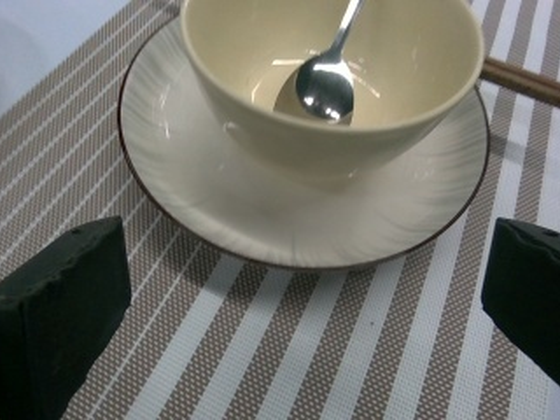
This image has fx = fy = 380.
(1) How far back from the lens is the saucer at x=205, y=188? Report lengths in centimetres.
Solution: 18.9 cm from the camera.
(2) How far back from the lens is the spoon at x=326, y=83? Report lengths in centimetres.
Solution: 19.1 cm from the camera.
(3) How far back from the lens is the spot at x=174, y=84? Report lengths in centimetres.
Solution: 20.7 cm from the camera.
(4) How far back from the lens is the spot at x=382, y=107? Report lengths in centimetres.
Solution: 20.7 cm from the camera.
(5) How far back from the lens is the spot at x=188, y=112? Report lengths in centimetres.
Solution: 20.7 cm from the camera.
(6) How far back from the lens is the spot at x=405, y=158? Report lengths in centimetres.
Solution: 20.2 cm from the camera.
